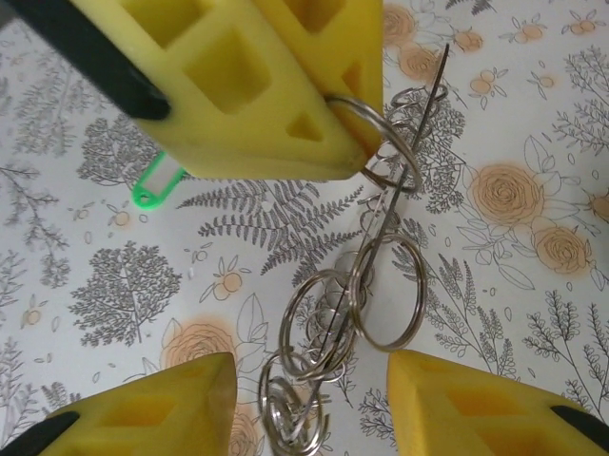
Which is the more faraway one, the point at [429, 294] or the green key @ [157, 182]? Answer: the green key @ [157, 182]
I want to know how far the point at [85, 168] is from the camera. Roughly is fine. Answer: 9 inches
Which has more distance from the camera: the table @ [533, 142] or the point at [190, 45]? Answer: the table @ [533, 142]
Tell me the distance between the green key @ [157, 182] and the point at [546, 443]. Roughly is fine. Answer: 9 inches
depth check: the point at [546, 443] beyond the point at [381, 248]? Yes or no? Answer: no
